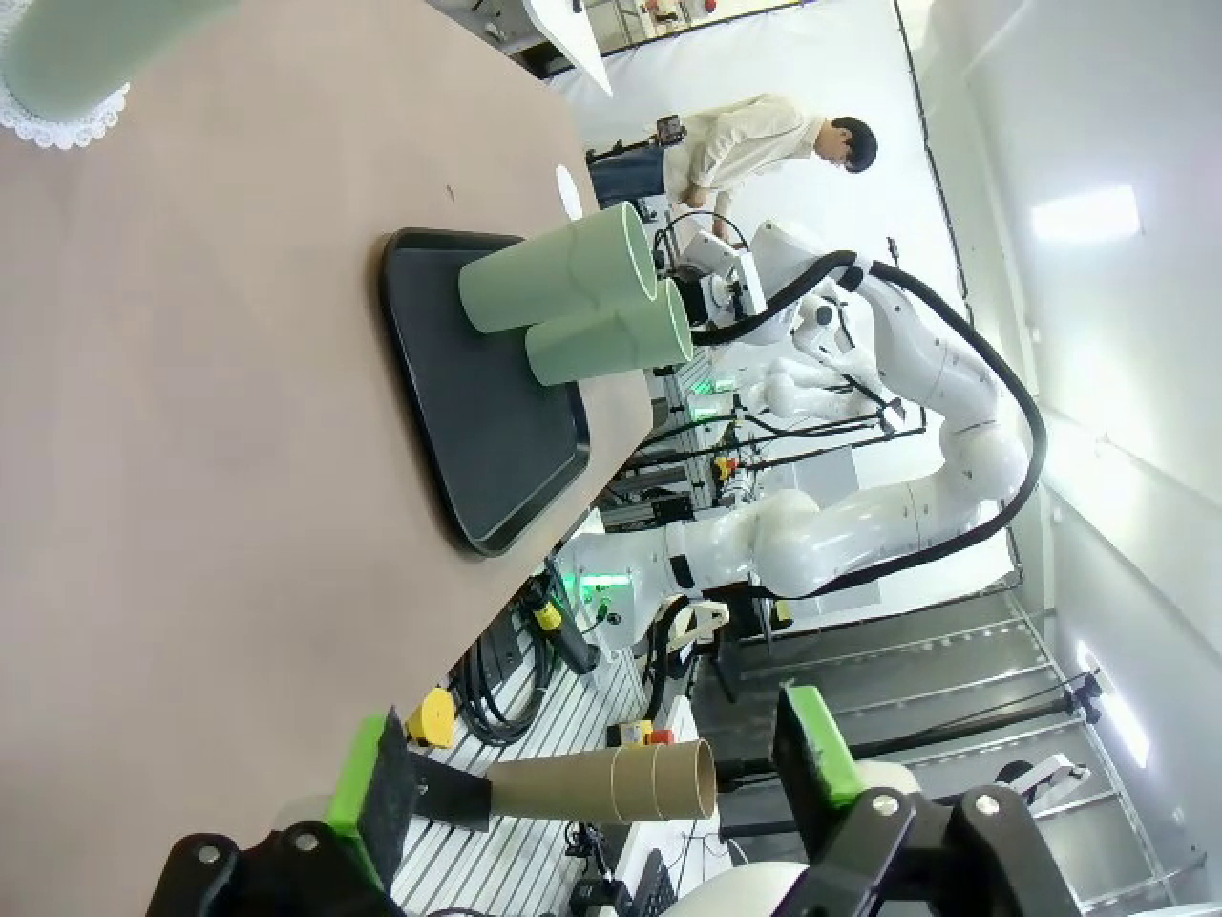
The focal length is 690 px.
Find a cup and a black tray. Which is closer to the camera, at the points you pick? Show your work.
Cup: pixel (587, 266), depth ≈ 52.2 cm
Black tray: pixel (506, 438), depth ≈ 62.6 cm
Depths: 52.2 < 62.6
Closer to the camera: cup
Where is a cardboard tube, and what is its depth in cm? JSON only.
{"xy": [684, 774], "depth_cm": 64.0}
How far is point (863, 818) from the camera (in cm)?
9.3
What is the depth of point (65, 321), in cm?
21.6
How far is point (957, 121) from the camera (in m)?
3.274
